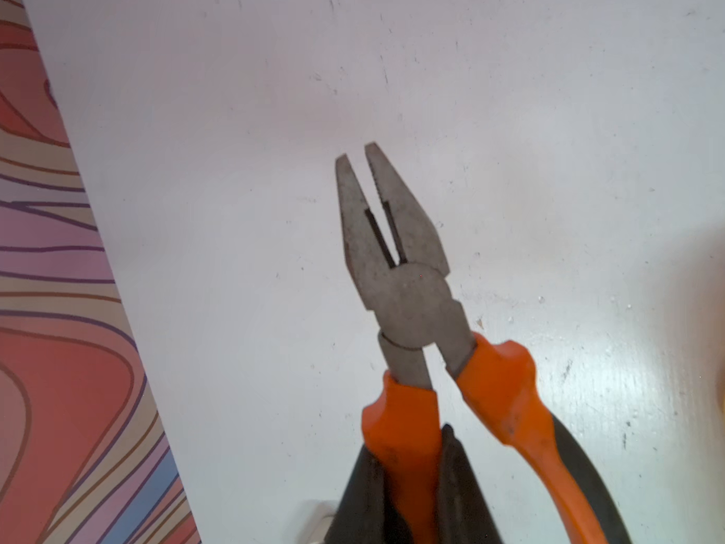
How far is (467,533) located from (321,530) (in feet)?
0.937

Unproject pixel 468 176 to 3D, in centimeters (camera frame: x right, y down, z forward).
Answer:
(6.3, -5.3, 20.0)

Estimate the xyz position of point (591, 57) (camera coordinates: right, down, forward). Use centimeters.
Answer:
(11.8, -10.3, 16.3)

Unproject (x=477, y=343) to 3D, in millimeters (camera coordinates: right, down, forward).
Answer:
(34, 19, 98)

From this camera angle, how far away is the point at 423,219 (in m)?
0.100

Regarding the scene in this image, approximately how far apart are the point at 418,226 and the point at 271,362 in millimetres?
222

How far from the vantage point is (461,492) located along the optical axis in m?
0.070

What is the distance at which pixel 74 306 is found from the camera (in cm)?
36.1

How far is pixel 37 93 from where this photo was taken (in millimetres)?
355

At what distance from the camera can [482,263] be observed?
208 millimetres

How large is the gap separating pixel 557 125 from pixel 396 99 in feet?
0.301

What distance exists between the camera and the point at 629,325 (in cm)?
18.3

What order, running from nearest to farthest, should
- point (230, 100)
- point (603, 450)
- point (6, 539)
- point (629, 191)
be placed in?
point (629, 191) → point (603, 450) → point (230, 100) → point (6, 539)

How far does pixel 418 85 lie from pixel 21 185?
352 millimetres

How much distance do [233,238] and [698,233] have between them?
292 mm

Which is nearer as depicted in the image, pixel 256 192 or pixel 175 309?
pixel 256 192

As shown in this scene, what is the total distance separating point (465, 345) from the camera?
9.7cm

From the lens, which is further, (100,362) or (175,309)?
(100,362)

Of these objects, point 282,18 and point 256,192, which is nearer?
point 282,18

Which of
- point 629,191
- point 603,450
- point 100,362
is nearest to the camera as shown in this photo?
point 629,191

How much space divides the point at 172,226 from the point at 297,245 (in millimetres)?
110

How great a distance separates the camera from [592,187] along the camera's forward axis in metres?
0.176

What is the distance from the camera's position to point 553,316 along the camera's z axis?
0.199 metres
